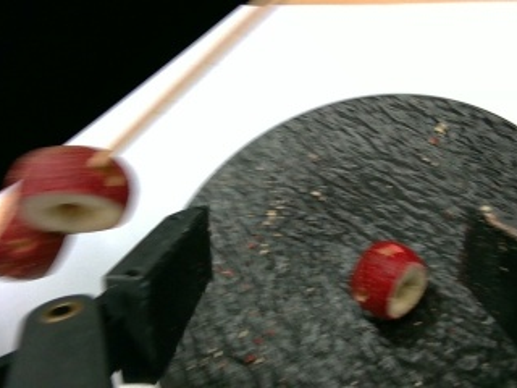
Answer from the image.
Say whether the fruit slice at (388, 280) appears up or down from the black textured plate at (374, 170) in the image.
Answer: down
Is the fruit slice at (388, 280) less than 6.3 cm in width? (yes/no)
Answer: yes
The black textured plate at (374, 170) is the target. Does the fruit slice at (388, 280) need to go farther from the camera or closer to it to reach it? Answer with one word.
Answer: farther
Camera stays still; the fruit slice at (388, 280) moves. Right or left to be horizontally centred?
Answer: left
